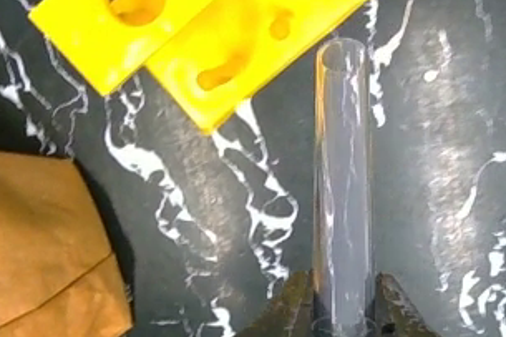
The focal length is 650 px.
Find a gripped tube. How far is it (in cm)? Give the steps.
Location: (344, 283)
Edges: (314, 200), (370, 200)
Span in the image = 370 − 314 = 56 px
Real span ≈ 1.2 cm
Depth = focal length × real span ÷ span in the image = 650 × 1.2 ÷ 56 = 13.9 cm
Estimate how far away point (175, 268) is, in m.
0.357
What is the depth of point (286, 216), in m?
0.351
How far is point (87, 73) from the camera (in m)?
0.237
